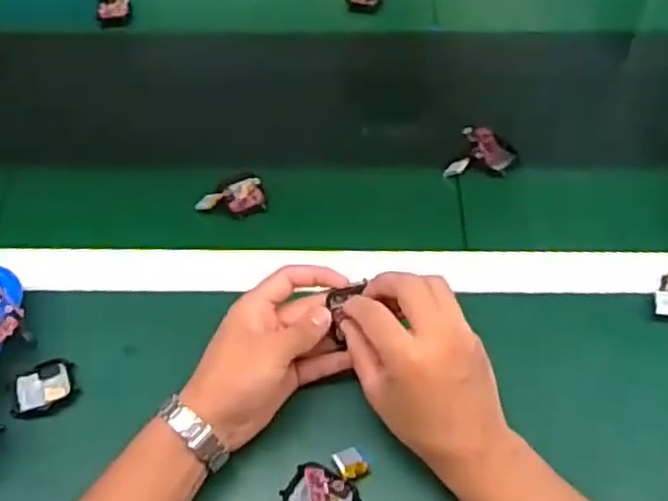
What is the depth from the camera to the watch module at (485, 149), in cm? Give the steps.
Opposite edges: (448, 164), (515, 163)
True size across the line of sight ≈ 6.2 cm
Size in the image = √((515 − 448)² + (164 − 163)²) = 67 px
Focal length ≈ 720 px
Distance = focal length × true size ÷ size in the image = 720 × 6.2 ÷ 67 = 66.6 cm
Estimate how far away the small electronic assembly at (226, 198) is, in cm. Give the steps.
Opposite edges: (194, 208), (265, 190)
True size across the line of sight ≈ 6.6 cm
Size in the image = √((265 − 194)² + (208 − 190)²) = 73 px
Distance = focal length × true size ÷ size in the image = 720 × 6.6 ÷ 73 = 65.1 cm
